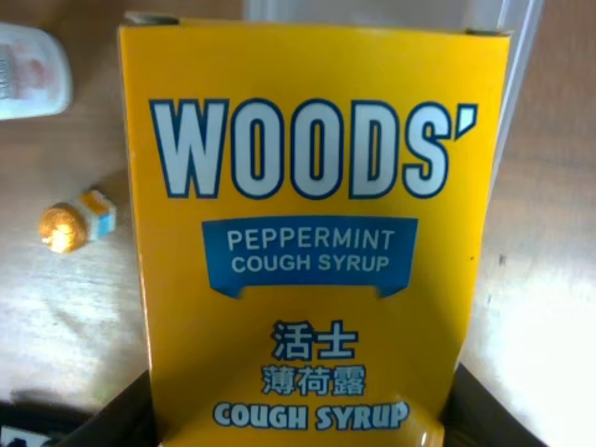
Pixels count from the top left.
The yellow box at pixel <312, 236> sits 6.1 centimetres from the camera.
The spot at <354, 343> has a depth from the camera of 6.5 centimetres.
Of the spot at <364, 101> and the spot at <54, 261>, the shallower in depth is the spot at <364, 101>.
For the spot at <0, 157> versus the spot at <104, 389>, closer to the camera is the spot at <0, 157>.
